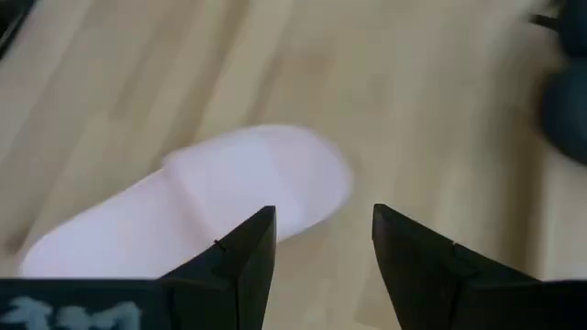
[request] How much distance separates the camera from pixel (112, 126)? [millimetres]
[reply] 277 mm
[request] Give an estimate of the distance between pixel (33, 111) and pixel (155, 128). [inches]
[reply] 4.5 in
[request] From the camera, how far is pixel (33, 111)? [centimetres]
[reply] 27.5 cm
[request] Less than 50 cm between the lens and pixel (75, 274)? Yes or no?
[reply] Yes
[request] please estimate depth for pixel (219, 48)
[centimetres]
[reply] 30.0 cm
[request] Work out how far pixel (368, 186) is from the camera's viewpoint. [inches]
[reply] 11.1 in
